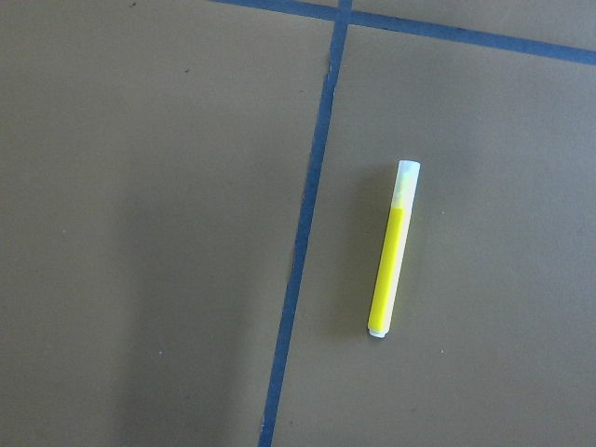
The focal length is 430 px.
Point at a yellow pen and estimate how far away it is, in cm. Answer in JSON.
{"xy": [392, 249], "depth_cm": 31.9}
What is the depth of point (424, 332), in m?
0.33
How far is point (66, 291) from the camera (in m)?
0.34
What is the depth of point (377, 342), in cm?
33.2
